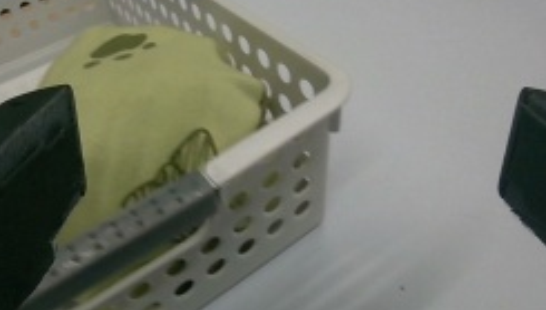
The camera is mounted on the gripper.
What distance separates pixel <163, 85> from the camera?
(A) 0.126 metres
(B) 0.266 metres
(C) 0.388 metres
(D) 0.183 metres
(D) 0.183 metres
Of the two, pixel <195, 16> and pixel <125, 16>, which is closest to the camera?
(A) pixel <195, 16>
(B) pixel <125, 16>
(A) pixel <195, 16>
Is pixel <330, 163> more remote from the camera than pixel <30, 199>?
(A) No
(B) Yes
(B) Yes
